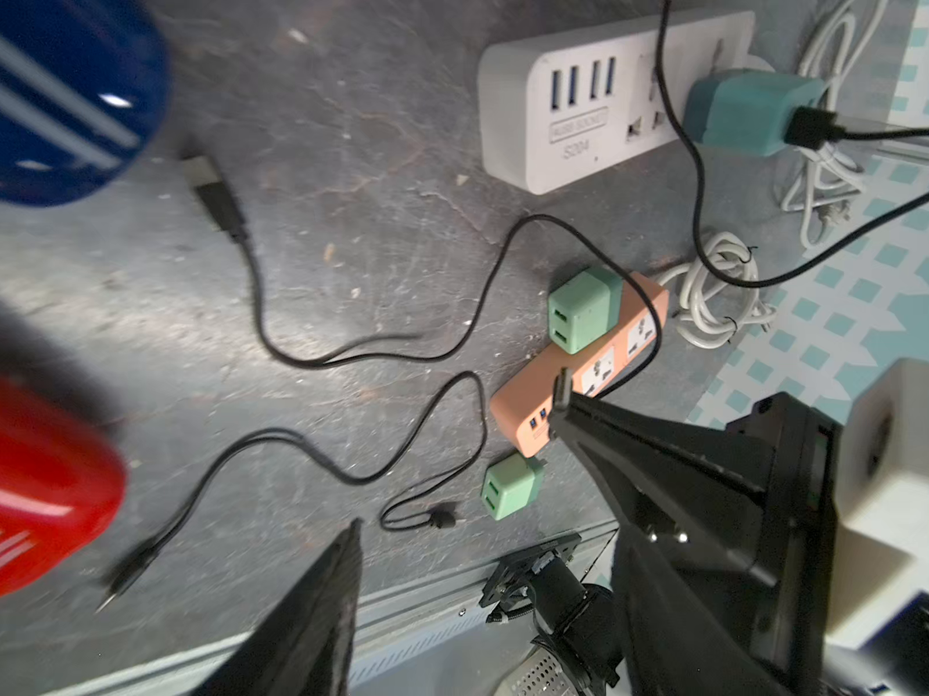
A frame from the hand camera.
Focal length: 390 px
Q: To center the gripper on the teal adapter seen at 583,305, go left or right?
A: right
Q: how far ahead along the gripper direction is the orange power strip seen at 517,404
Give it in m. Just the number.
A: 0.156
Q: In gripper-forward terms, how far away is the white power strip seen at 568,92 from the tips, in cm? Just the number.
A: 11.4
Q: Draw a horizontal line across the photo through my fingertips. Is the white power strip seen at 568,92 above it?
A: yes
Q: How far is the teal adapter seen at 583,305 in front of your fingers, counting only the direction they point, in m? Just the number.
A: 0.168
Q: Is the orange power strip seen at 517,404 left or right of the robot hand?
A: right
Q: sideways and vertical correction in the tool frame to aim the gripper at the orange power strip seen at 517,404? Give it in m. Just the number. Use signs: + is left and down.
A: -0.022, 0.070
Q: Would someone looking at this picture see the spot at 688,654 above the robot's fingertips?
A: no
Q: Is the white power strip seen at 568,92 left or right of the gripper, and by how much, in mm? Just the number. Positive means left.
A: -32
